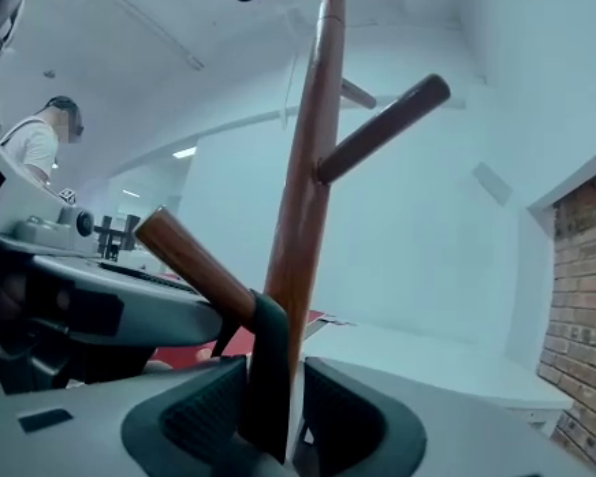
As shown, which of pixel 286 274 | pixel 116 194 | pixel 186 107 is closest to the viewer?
pixel 286 274

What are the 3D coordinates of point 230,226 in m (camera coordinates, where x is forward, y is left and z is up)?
(1.456, 0.487, 0.095)

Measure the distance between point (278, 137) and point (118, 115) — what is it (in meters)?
3.652

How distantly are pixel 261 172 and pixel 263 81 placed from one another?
3.217ft

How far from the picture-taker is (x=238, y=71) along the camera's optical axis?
1849mm

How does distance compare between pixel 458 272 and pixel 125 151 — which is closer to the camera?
pixel 458 272

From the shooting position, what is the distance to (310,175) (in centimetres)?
13.3

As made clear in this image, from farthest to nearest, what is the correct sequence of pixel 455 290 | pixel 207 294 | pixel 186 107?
pixel 186 107
pixel 455 290
pixel 207 294

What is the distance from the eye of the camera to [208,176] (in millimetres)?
1681

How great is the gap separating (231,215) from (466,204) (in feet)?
4.722

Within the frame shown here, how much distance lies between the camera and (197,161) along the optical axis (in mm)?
1795

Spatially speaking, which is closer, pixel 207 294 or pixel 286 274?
pixel 207 294

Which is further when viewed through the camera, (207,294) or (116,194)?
(116,194)

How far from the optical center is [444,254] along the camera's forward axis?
2.948ft

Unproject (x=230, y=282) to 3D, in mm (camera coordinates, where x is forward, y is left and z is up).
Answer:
(96, 33, -21)

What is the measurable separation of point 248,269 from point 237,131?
1.190m

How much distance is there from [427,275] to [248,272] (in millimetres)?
1027

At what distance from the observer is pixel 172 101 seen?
2.270 metres

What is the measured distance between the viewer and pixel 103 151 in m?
2.806

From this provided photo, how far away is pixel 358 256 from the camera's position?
3.494 ft

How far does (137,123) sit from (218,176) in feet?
8.614

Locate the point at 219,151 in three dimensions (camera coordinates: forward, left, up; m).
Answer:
(1.694, 0.670, 0.779)

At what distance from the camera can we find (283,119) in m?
1.440
